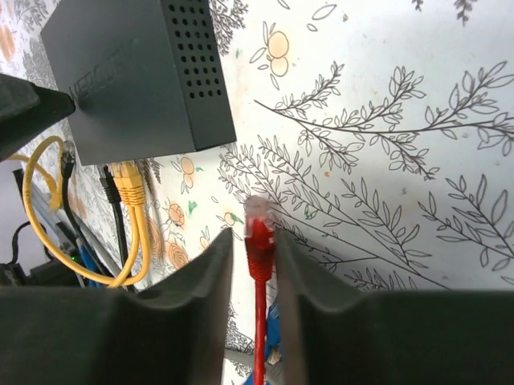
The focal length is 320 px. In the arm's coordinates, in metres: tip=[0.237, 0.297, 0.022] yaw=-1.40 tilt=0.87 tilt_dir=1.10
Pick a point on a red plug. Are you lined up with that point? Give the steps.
Red plug: pixel (259, 240)
Spot straight below the gripper: (254, 236)
Offset right in the image ≈ 0.008 m
Offset up in the image ≈ 0.004 m
Image right, in the arm's axes = (cos(yaw), sin(yaw)) = (cos(-1.40), sin(-1.40)) = (0.170, -0.985)
Image up, in the arm's axes = (-sin(yaw), cos(yaw)) = (0.985, 0.170)
Move = offset right × image right + offset up × image up = 0.008 × (0.170, -0.985) + 0.004 × (0.985, 0.170) = (0.005, -0.007) m
New position = tip + move = (0.237, 0.297) + (0.005, -0.007) = (0.242, 0.290) m
Length of the move = √(0.005² + (-0.007)²) = 0.009 m
Lined up (within 0.02 m)? 0.009 < 0.02, so yes
